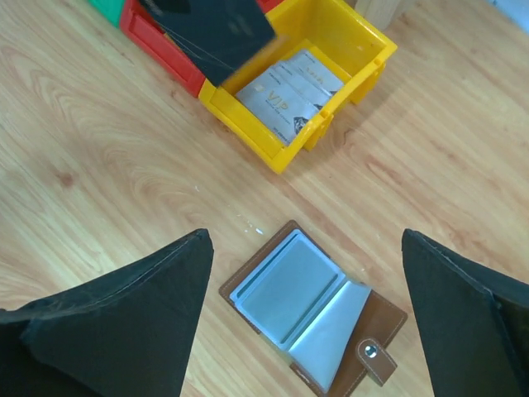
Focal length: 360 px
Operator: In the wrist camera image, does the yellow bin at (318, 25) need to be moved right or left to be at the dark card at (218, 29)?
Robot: left
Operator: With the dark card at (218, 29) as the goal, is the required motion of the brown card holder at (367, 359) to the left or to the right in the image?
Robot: left
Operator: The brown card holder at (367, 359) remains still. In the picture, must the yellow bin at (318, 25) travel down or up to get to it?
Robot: down
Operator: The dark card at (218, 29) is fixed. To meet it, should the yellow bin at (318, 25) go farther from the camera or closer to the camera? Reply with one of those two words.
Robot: closer
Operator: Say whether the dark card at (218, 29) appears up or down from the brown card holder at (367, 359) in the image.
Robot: up
